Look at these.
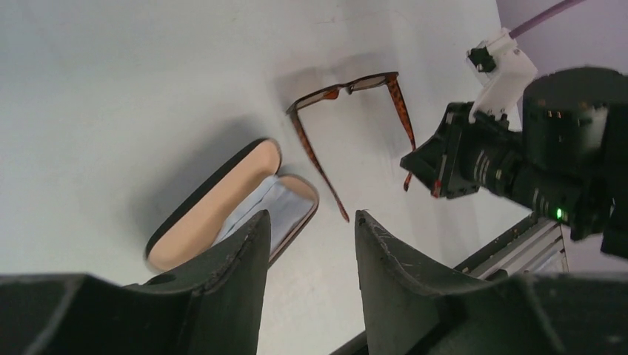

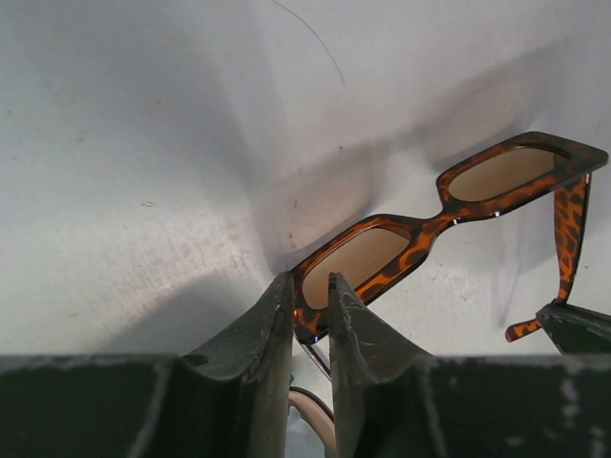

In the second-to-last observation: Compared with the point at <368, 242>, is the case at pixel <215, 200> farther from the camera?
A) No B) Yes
B)
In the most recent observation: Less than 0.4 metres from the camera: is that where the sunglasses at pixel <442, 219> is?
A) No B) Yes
B)
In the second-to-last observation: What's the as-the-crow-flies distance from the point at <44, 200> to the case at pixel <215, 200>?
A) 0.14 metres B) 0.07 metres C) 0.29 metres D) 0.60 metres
A)
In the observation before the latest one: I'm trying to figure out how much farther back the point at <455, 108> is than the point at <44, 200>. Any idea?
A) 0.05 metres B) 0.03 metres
A)
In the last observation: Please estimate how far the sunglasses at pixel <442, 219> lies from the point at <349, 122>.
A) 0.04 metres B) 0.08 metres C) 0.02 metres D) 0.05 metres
D)
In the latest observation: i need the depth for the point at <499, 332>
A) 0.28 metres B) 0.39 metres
A)
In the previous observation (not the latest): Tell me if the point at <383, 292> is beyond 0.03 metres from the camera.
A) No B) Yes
B)
